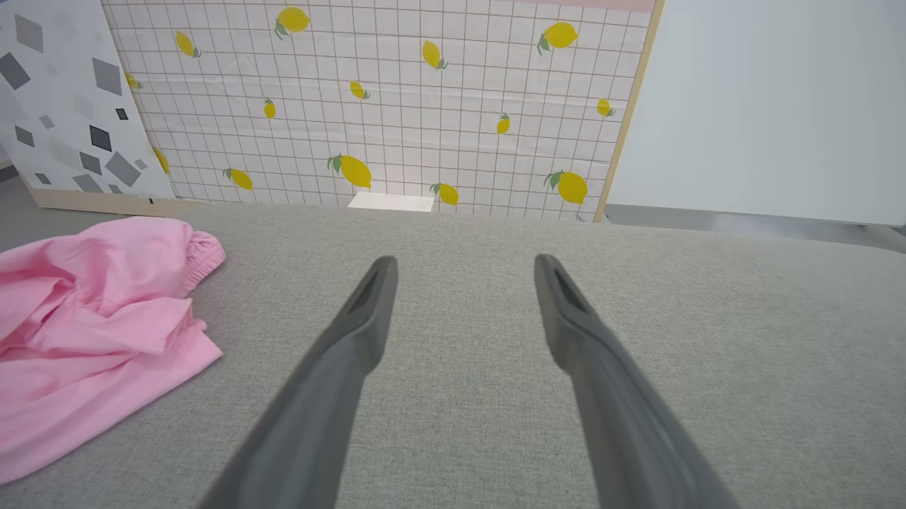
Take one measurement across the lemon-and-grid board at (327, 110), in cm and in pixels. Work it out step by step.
Real span: about 124.9 cm
Opposite edges: (139, 110), (625, 110)
Apparent span = 625 - 139 = 486 px
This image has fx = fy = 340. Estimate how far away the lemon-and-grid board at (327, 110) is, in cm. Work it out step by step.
Depth = focal length * real span / apparent span = 340 * 124.9 / 486 = 87.4 cm
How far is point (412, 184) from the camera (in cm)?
94.9
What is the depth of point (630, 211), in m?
1.09
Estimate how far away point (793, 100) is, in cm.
86.9
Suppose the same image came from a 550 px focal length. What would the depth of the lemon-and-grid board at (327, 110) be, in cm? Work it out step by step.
Depth = focal length * real span / apparent span = 550 * 124.9 / 486 = 141.3 cm
